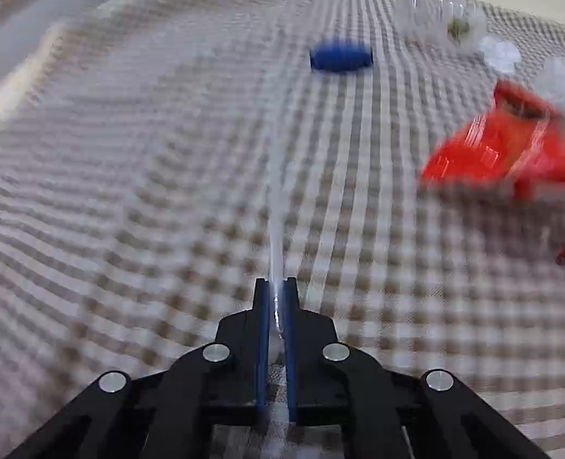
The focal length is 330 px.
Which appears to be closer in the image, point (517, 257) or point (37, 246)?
point (517, 257)

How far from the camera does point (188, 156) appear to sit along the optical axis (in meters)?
0.210

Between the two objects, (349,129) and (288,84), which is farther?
(288,84)

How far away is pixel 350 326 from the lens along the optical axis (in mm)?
136

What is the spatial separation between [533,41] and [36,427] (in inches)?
25.15

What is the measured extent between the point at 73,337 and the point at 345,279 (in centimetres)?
14.1

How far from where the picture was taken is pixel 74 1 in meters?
0.993

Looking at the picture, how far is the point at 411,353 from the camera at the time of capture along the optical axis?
0.415ft

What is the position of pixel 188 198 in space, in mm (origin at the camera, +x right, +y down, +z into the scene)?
(-55, -18, 188)

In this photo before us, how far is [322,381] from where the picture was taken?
0.246ft

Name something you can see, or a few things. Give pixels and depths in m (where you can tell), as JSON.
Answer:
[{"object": "blue cap", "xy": [341, 57], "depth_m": 0.246}, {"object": "thin clear plastic strip", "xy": [277, 223]}, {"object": "red wrapper", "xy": [504, 153], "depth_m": 0.140}, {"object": "crushed clear bottle", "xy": [439, 18]}]

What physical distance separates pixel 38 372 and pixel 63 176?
155 millimetres

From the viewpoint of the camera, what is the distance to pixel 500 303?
0.436 ft

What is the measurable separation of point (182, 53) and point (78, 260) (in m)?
0.243

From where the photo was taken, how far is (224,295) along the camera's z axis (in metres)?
0.148

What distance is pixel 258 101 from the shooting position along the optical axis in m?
0.239

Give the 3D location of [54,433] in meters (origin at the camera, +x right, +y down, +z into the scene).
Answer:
(-0.047, 0.045, 0.048)

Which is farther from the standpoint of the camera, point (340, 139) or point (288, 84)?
point (288, 84)
